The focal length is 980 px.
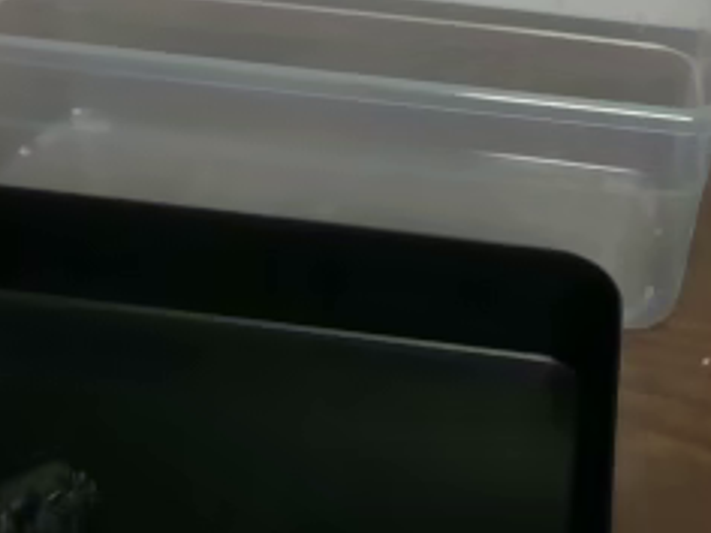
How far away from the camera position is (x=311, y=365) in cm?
34.8

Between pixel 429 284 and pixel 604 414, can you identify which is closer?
pixel 604 414

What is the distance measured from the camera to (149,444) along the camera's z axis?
1.068ft

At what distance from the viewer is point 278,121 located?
0.334 meters

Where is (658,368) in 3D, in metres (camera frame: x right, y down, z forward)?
(0.108, 0.037, 0.341)

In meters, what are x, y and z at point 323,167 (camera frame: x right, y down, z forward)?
(-0.010, -0.034, 0.343)

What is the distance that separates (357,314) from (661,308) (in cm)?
11.2

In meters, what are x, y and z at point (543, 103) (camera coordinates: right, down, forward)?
(0.058, -0.051, 0.298)

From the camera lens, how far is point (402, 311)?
354mm

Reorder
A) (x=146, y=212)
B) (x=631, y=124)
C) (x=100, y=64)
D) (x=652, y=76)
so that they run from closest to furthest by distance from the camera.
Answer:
(x=631, y=124) → (x=100, y=64) → (x=146, y=212) → (x=652, y=76)

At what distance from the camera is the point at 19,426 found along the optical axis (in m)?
0.336

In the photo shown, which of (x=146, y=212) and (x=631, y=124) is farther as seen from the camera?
(x=146, y=212)

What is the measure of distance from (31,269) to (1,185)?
0.118ft

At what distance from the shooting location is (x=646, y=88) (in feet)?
1.325

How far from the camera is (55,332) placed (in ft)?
1.215

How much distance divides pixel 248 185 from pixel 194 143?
0.92 inches

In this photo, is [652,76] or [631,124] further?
[652,76]

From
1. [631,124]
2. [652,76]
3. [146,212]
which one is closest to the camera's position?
[631,124]

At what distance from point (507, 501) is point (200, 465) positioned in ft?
0.306

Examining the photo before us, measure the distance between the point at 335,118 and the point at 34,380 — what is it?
0.130 metres

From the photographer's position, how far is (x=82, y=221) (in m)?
0.368

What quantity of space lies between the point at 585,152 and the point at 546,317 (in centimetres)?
6.3

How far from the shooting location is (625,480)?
30.5 cm
